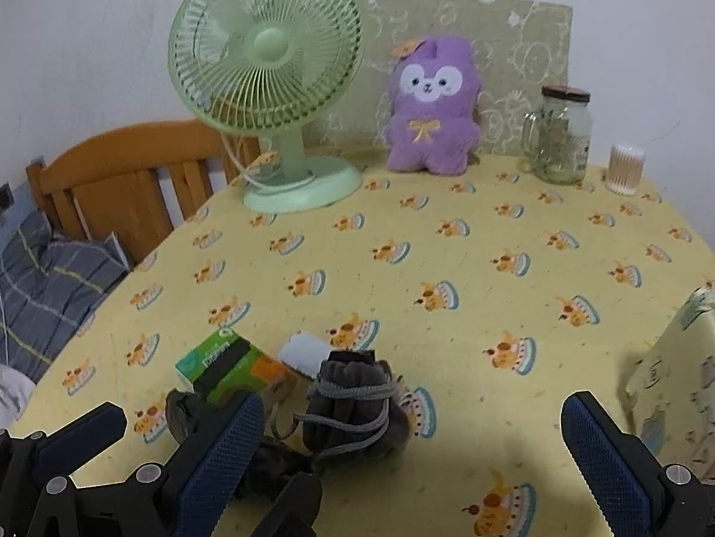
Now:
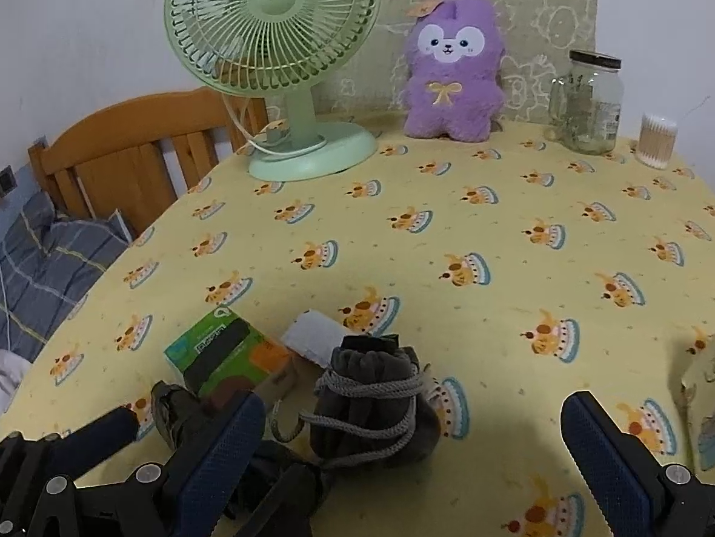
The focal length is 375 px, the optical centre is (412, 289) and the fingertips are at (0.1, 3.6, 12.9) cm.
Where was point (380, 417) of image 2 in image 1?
[360, 415]
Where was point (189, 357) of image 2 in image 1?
[198, 370]
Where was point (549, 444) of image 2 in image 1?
[504, 442]
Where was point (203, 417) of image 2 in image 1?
[212, 414]
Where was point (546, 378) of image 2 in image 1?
[504, 387]
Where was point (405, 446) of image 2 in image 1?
[381, 438]
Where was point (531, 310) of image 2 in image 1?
[494, 330]
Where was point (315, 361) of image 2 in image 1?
[306, 373]
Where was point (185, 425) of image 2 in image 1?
[198, 424]
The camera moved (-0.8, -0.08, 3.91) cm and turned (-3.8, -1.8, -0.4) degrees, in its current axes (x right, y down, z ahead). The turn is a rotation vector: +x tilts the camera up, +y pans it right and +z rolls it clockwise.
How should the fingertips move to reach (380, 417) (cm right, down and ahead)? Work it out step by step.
Match in image 1: (360, 415)
Lens distortion: small
With the camera's turn undone = (360, 415) rotated by (3.8, 1.8, 0.4) degrees = (372, 387)
Parallax in y = 387 − 417 = -30 px
Pixels from centre = 387 − 289 = 98 px
Depth = (focal length × move down − pixels from centre × move ahead) / parallax = (375 × (-0.08) − 98 × 3.91) / (-30) = (-30 − 383.18) / (-30) = -413.18 / (-30) = 13.8 cm
Right of the camera ≈ -1.2 cm
Down from the camera ≈ 4.9 cm
Offset = (right, down, depth) − fingertips = (-1.2, 4.9, 13.8) − (0.1, 3.6, 12.9) = (-1.3, 1.3, 0.9) cm
Would the fingertips close on that exact spot? maybe
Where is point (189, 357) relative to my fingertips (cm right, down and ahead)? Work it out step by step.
Match in image 1: (198, 370)
Lens distortion: noticeable, but triangulation still works here
With the camera's turn undone = (198, 370) rotated by (3.8, 1.8, 0.4) degrees = (215, 342)
Parallax in x = 215 − 189 = 26 px
Pixels from centre = 215 − 412 = -197 px
Depth = (focal length × move right − pixels from centre × move ahead) / parallax = (375 × (-0.8) − (-197) × 3.91) / 26 = (-300 − (-770.27)) / 26 = 470.27 / 26 = 18.1 cm
Right of the camera ≈ -12.5 cm
Down from the camera ≈ 3.8 cm
Offset = (right, down, depth) − fingertips = (-12.5, 3.8, 18.1) − (0.1, 3.6, 12.9) = (-12.6, 0.2, 5.2) cm
Would the fingertips close on that exact spot? no
